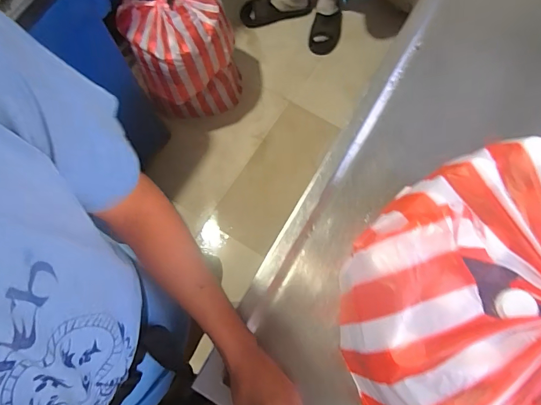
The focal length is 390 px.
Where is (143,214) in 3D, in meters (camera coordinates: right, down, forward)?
(-0.135, 0.014, 0.421)

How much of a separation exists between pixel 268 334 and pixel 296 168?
1089 mm

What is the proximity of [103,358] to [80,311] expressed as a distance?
8.5cm

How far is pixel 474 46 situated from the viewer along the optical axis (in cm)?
69.6

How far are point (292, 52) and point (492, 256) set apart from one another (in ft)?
4.73

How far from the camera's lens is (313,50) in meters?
1.61

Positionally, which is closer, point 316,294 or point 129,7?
point 316,294

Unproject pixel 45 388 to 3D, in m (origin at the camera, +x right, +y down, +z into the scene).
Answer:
(-0.171, 0.143, 0.299)

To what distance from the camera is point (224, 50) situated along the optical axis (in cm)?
133.4

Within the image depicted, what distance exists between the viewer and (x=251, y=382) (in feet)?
1.49

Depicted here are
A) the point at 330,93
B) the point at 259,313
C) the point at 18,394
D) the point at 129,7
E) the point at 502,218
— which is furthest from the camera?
the point at 330,93

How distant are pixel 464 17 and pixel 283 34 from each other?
1.07 m

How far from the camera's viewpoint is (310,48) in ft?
5.33

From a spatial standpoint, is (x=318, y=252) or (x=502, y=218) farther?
(x=318, y=252)

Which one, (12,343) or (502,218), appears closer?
(12,343)

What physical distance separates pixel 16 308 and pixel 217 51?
1.20 metres

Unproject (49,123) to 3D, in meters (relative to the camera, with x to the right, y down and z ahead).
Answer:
(-0.142, -0.051, 0.260)

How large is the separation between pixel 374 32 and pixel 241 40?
0.55m

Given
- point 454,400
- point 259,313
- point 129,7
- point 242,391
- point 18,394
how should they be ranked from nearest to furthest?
point 18,394
point 454,400
point 242,391
point 259,313
point 129,7

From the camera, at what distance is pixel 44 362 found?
262 millimetres

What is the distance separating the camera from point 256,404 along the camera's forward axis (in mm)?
445

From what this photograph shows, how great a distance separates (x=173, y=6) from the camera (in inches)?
45.48

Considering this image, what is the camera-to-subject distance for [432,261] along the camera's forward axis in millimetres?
322
